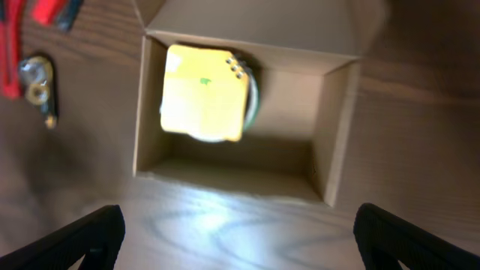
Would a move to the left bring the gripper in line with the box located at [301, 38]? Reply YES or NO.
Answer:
NO
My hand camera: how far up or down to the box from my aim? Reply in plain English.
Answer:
To bring the jaws onto the box vertically in the wrist view, the gripper should travel 5.9 cm up.
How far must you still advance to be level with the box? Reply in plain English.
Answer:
The remaining forward travel before the fingers are even with the box is 16.2 cm.
